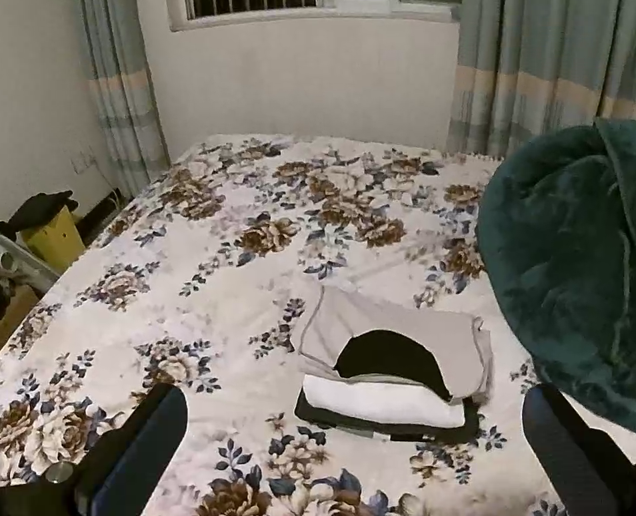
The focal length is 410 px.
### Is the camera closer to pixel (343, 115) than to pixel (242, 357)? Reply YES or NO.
NO

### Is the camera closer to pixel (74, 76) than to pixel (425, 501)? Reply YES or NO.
NO

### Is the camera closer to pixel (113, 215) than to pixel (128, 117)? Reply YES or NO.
NO

